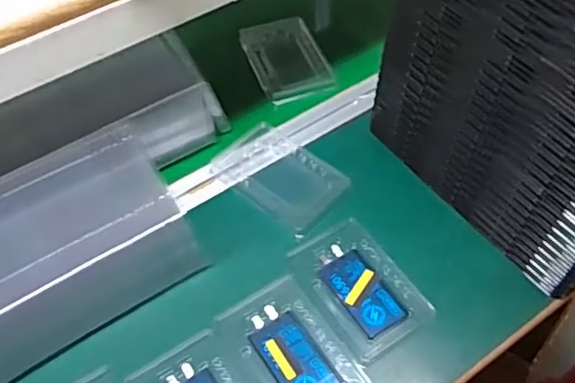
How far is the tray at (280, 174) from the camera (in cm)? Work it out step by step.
Edge pixels: (234, 143), (326, 210)
True span ≈ 12.3 cm
Apparent span = √((326 - 234)² + (210 - 143)²) = 114 px
Focal length ≈ 570 px
Depth = focal length · true span / apparent span = 570 · 12.3 / 114 = 61.5 cm
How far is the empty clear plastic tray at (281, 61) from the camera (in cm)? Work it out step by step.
Edge pixels: (270, 22), (304, 96)
True span ≈ 10.2 cm
Apparent span = √((304 - 270)² + (96 - 22)²) = 81 px
Depth = focal length · true span / apparent span = 570 · 10.2 / 81 = 71.8 cm
